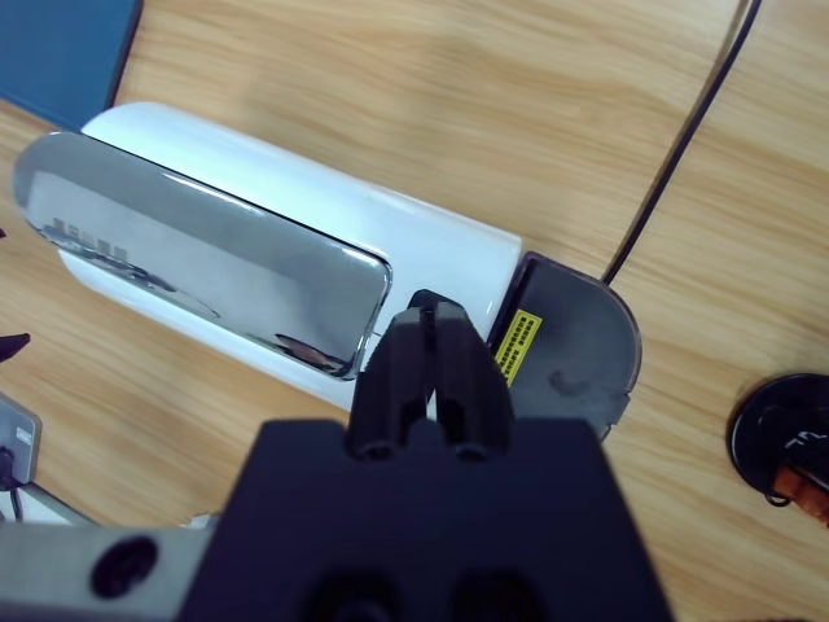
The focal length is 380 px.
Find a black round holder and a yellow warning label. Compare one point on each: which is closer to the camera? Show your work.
Black round holder: pixel (786, 407), depth: about 30.9 cm
Yellow warning label: pixel (525, 324), depth: about 18.3 cm
Compare the depths: 18.3 < 30.9
Closer: yellow warning label
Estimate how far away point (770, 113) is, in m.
0.290
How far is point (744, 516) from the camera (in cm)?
33.6
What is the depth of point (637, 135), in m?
0.310
